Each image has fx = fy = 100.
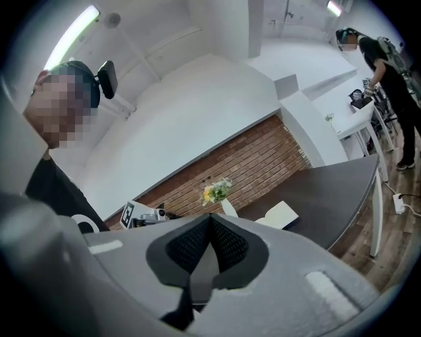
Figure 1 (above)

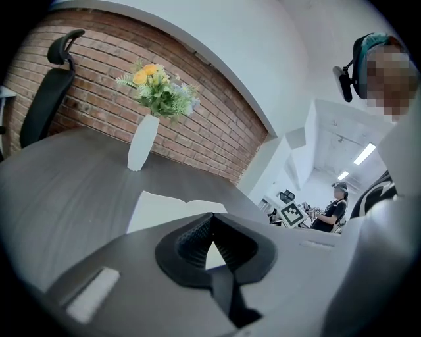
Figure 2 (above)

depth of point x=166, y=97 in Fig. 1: 1178 mm
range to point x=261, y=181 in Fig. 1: 933 mm
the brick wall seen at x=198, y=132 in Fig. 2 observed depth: 661 mm
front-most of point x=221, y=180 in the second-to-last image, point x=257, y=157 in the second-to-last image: point x=221, y=180 in the second-to-last image
